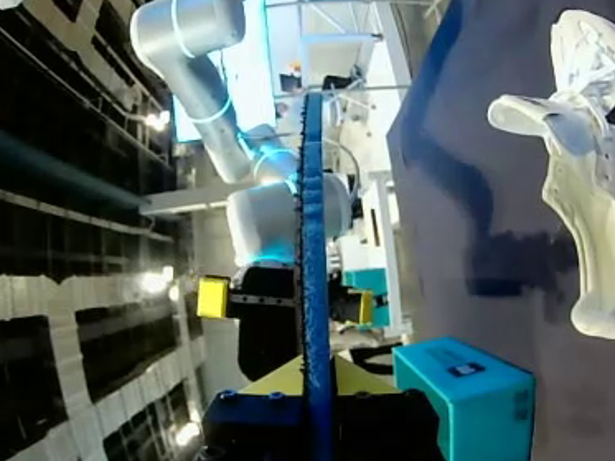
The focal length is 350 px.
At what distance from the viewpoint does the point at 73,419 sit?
3.517 meters

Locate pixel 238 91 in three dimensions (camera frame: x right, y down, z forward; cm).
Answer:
(-43.9, -86.7, 203.1)

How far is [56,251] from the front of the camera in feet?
12.513

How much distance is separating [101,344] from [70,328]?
731mm

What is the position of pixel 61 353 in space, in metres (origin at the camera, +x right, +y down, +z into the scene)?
(-3.338, 1.665, 3.648)

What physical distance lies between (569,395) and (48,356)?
5.026m

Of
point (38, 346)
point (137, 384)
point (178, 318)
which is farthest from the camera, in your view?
point (178, 318)

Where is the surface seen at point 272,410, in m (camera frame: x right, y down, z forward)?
(-0.009, 0.044, 0.078)

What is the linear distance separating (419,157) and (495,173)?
0.367m

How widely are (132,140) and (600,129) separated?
259.70 inches

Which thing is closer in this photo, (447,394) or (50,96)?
(447,394)

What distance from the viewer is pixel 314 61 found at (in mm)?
3702

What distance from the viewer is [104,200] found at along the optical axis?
487.6 centimetres

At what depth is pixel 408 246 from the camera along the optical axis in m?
1.036

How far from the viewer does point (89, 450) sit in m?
3.616

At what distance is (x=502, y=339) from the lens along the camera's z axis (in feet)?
1.632

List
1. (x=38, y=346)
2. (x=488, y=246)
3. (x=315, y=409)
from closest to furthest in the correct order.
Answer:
(x=315, y=409)
(x=488, y=246)
(x=38, y=346)

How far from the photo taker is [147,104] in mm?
5970

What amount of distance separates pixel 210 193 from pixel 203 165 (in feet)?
4.432

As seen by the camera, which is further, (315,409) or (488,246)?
(488,246)

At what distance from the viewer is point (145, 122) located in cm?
600.1

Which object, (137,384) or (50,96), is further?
(137,384)

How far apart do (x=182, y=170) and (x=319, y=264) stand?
7.633 metres
